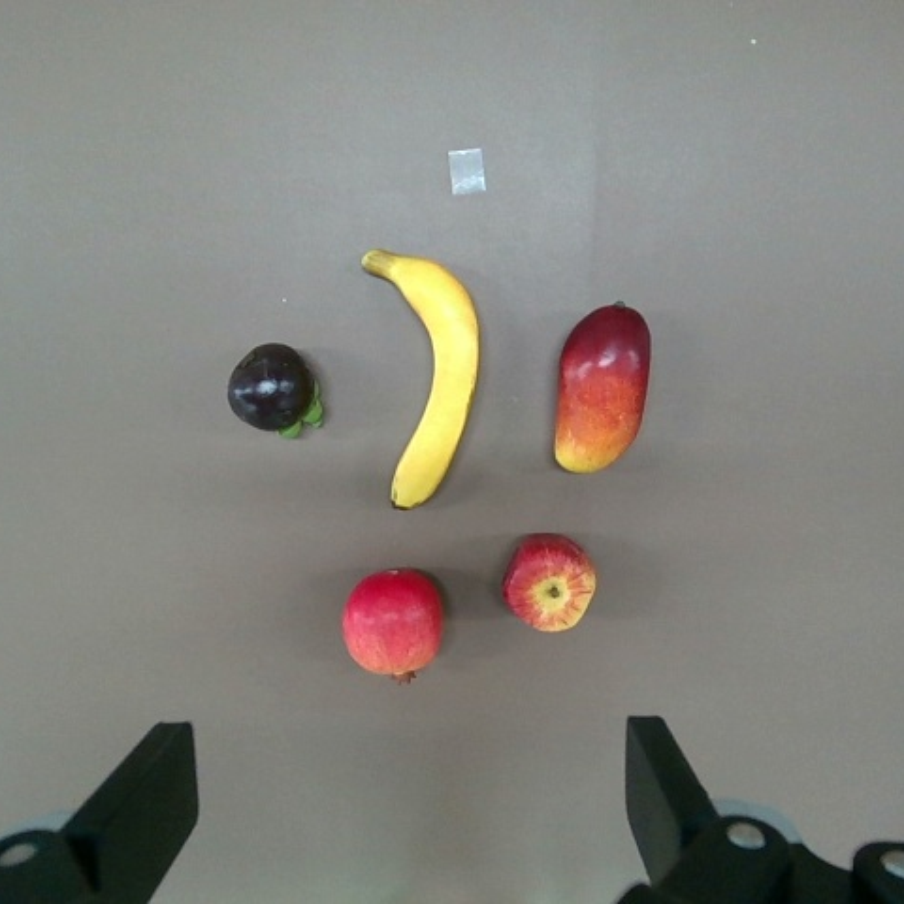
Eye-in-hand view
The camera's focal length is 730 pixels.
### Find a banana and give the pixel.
[437, 377]

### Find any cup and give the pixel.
Cup not found.

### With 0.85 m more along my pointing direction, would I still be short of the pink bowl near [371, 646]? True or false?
Not visible.

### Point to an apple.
[550, 581]

